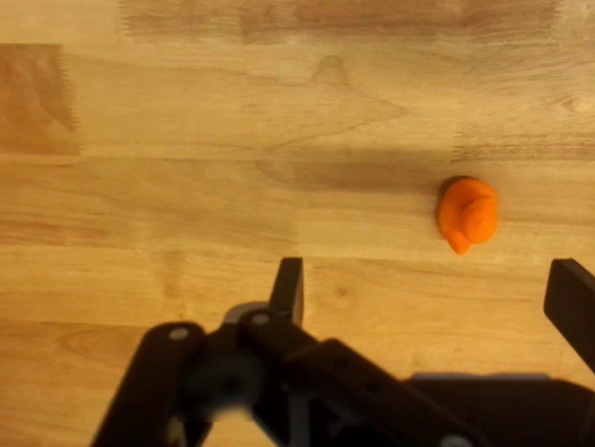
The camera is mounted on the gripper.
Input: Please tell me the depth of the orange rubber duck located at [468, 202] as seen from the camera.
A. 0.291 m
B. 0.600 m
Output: A. 0.291 m
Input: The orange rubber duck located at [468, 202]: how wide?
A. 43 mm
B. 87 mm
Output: A. 43 mm
